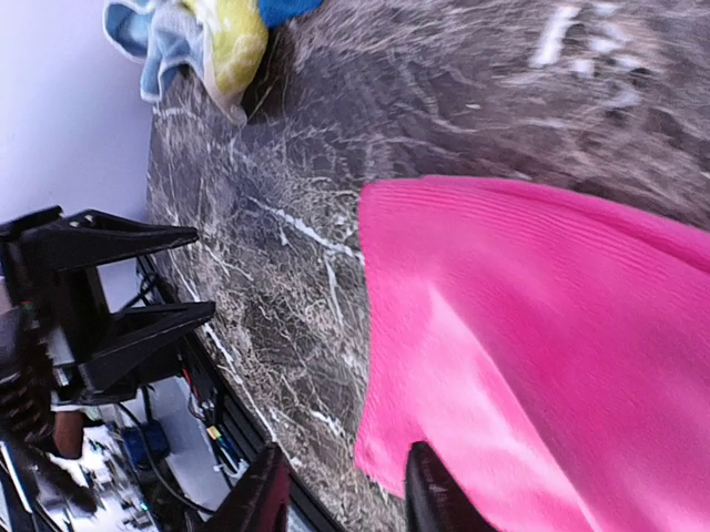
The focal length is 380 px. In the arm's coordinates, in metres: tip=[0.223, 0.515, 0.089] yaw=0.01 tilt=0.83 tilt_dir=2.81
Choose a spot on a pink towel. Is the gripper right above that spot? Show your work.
Pink towel: at (540, 313)
Spot straight below the gripper: (458, 384)
Gap right in the image ≈ 0.027 m
Gap up in the image ≈ 0.034 m
Image right, in the arm's axes = (cos(yaw), sin(yaw)) = (cos(0.01), sin(0.01)) = (1.000, 0.010)
Image up, in the arm's axes = (-sin(yaw), cos(yaw)) = (-0.010, 1.000)
Move = gap right · image right + gap up · image up = 0.027 · (1.000, 0.010) + 0.034 · (-0.010, 1.000) = (0.027, 0.034) m
Goal = tip + move = (0.223, 0.515) + (0.027, 0.034) = (0.250, 0.549) m
Length of the move = √(0.027² + 0.034²) = 0.043 m
Lined up (within 0.02 m)? 0.043 ≥ 0.02, so no
